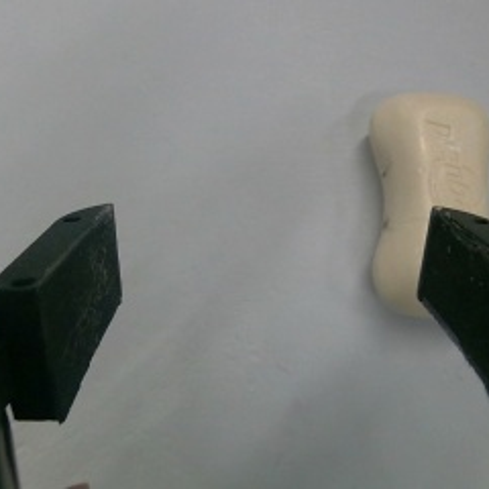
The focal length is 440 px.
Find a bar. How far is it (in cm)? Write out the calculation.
Location: (426, 184)
Opposite edges: (382, 206), (487, 206)
Size in pixels = 487 - 382 = 105 px
Physical size: about 3.9 cm
Depth = focal length * physical size / size in pixels = 440 * 3.9 / 105 = 16.3 cm
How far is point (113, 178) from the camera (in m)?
0.19
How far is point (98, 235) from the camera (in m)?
0.09
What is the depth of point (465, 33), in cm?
22.0
